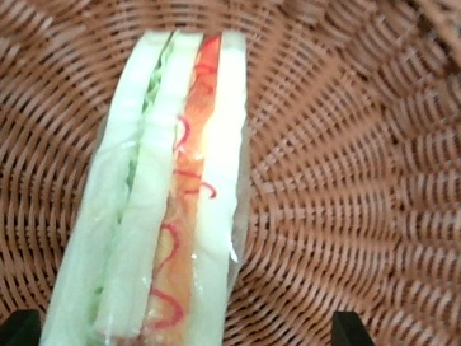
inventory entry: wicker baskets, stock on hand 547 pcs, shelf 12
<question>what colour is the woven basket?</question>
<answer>brown</answer>
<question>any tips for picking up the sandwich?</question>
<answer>grip it lightly from the sides so it doesn't get squashed.</answer>
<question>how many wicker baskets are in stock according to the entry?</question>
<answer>there are 547 pcs in stock.</answer>
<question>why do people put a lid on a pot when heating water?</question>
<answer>it keeps the heat in so the water boils faster.</answer>
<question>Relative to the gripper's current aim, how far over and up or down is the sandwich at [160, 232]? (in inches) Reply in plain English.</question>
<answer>To line the gripper up with the sandwich at [160, 232], it should move 0.3 inches to the left and 1.3 inches up.</answer>
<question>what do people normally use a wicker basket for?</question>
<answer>holding or carrying things</answer>
